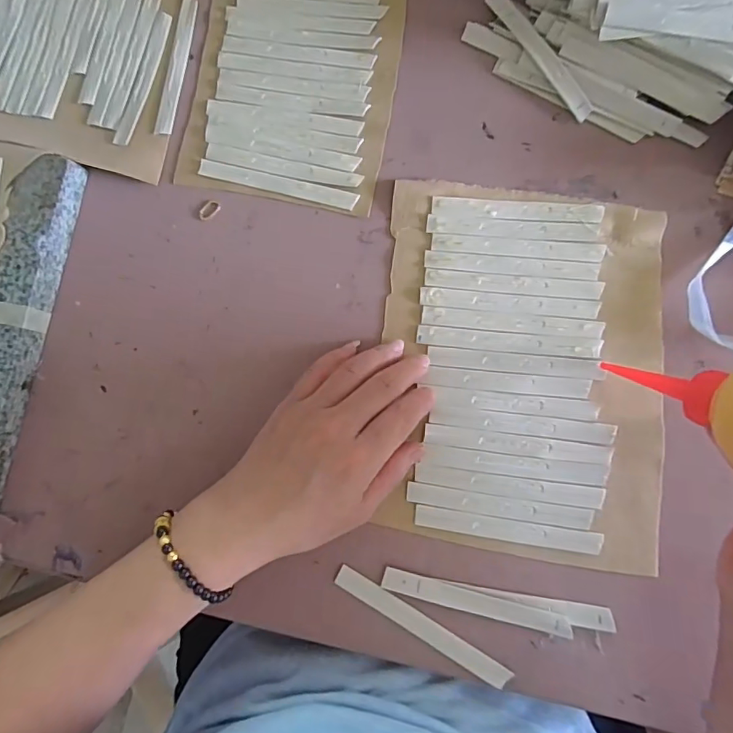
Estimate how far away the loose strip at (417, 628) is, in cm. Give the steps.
Edges: (338, 572), (507, 682)
Actual size ~ 12.4 cm
Size in the image = sqrt((507 - 338)**2 + (682 - 572)**2) = 202 px
Focal length ~ 490 px
Distance = focal length * actual size / size in the image = 490 * 12.4 / 202 = 30.1 cm
